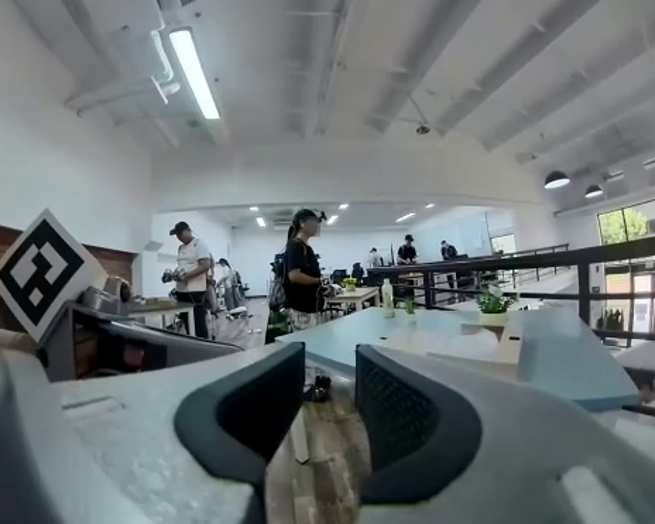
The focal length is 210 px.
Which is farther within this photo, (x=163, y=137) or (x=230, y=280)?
(x=230, y=280)

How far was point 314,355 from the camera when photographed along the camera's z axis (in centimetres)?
79.0

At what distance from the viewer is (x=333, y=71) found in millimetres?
2011

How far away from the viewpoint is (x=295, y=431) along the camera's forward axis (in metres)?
0.90

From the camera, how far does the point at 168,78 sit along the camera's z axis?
1280 millimetres

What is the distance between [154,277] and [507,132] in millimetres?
7519

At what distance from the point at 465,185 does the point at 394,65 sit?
9.190 ft

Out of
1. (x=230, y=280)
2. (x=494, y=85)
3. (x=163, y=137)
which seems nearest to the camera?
(x=494, y=85)

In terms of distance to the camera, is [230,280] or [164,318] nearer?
[164,318]

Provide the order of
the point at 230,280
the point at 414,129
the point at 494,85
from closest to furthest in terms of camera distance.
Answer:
the point at 494,85, the point at 414,129, the point at 230,280

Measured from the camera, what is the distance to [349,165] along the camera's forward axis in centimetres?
352.1

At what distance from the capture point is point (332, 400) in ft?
4.93

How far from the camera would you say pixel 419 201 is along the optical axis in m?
3.70

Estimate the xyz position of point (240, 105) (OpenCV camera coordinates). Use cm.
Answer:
(-131.1, -232.0, 256.8)

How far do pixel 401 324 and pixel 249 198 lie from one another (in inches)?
122.00

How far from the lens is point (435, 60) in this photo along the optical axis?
6.018 feet

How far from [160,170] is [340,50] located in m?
3.56

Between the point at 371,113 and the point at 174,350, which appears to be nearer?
the point at 174,350

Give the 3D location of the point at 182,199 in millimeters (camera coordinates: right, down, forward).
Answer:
(-2473, -1025, 3125)

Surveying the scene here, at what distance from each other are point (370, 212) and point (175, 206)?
13.431ft

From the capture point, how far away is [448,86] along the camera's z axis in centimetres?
245.4

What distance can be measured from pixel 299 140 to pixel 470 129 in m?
3.53

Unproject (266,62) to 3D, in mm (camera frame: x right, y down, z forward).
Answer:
(-761, -2409, 1915)
